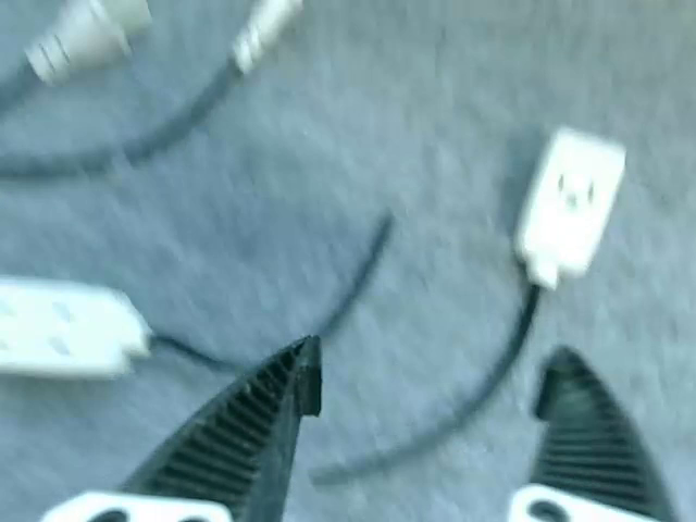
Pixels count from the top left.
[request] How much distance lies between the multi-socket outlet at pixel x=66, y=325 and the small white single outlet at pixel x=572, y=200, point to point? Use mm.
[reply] About 193 millimeters
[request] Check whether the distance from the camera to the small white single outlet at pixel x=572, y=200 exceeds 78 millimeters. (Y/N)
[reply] Y
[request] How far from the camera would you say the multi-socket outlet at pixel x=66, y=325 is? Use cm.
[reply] About 17.7 centimeters
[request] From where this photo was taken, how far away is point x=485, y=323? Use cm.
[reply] About 20.1 centimeters
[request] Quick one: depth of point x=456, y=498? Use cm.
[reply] About 18.9 centimeters
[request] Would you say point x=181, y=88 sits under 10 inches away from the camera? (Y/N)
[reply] Y
